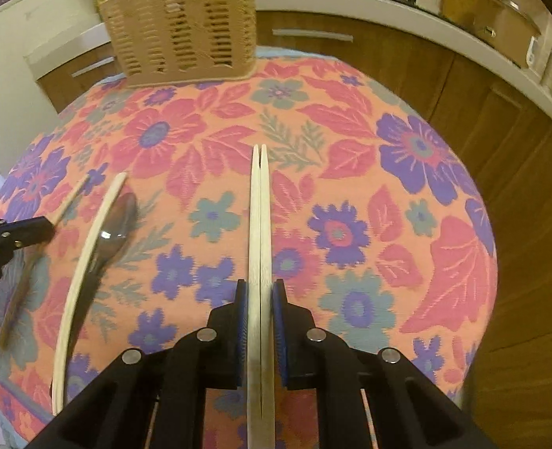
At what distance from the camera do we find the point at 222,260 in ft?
0.457

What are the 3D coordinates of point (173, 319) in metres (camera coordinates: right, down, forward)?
(-0.058, 0.054, 0.120)

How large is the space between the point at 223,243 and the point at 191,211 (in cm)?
3.4

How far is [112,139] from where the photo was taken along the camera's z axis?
0.198 meters

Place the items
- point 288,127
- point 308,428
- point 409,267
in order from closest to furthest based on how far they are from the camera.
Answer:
point 308,428, point 409,267, point 288,127

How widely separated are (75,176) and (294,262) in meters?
0.222

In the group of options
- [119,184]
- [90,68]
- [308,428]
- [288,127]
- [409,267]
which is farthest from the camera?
[90,68]

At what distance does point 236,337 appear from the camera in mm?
77

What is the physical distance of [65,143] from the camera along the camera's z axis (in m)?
0.204

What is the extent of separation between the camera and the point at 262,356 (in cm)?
10.9

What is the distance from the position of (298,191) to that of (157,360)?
132mm

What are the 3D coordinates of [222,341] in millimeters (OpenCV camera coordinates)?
(-18, 40, 74)

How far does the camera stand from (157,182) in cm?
16.8

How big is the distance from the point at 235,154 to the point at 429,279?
0.167 meters

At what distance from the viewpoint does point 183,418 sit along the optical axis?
0.041m

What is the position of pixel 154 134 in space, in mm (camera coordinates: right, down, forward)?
(-114, -87, 198)

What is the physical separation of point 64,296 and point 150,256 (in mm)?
81

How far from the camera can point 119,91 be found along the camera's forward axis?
255 millimetres

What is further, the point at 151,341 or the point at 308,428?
the point at 151,341

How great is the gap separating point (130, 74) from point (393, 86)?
483 millimetres

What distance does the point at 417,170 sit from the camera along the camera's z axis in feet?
0.589

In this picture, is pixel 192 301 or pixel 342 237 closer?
pixel 192 301

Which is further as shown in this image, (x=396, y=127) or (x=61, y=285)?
(x=396, y=127)
